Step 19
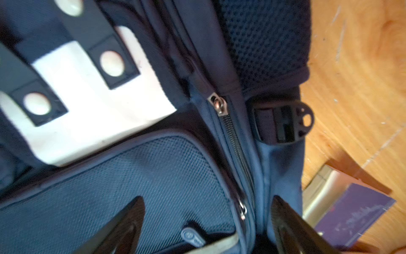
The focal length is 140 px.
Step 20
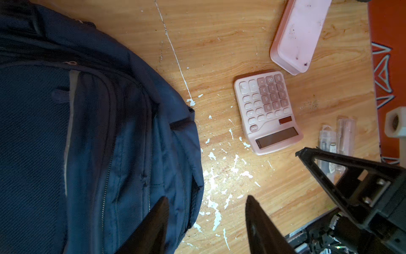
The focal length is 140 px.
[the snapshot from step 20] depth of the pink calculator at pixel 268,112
I'd estimate 0.295m.
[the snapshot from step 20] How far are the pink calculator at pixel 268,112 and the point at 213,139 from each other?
Around 0.125m.
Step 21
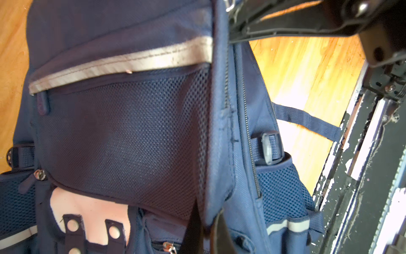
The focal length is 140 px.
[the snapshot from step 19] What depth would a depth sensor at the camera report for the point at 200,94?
Estimated at 0.096m.
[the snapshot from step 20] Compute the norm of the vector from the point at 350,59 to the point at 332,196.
I get 0.400m.
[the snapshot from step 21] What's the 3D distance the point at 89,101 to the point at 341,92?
It comes to 0.368m.
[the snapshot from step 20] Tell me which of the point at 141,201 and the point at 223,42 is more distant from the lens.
The farther one is the point at 223,42.
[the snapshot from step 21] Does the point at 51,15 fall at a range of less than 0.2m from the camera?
yes
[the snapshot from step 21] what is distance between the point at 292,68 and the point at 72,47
I get 0.301m.
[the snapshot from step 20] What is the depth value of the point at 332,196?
Approximately 0.184m.
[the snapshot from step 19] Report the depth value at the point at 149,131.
About 0.105m.
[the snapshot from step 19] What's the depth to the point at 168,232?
The point at 168,232 sits about 0.120m away.
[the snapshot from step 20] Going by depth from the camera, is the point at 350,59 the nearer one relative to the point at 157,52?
no
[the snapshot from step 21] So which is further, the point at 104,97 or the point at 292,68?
The point at 292,68 sits farther back.
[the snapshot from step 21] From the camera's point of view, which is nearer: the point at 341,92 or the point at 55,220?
The closer one is the point at 55,220.
